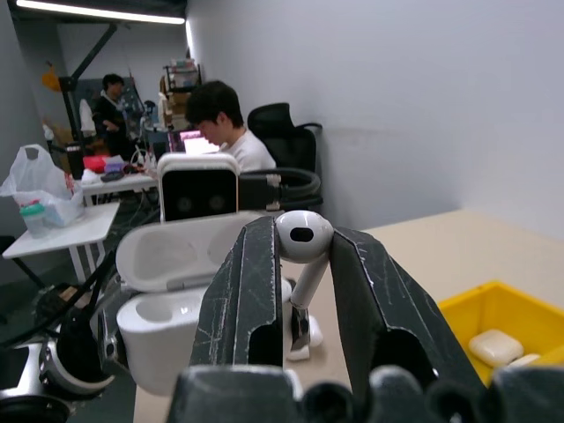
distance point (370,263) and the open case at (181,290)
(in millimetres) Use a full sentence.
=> The distance separating point (370,263) and the open case at (181,290) is roughly 99 mm.
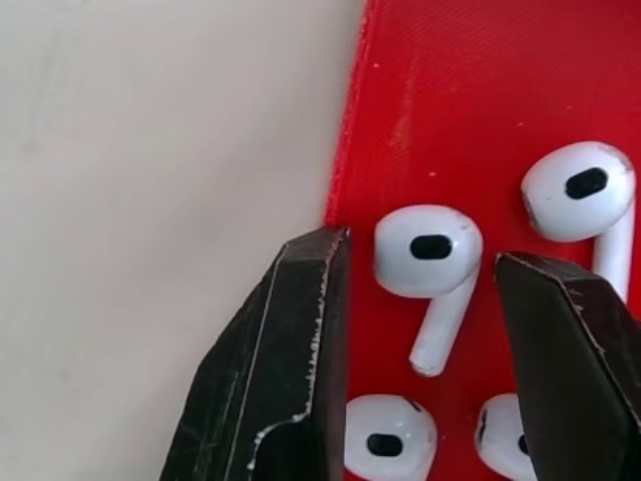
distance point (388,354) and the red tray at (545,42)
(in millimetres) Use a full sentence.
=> The distance separating point (388,354) and the red tray at (545,42) is roughly 60 mm.
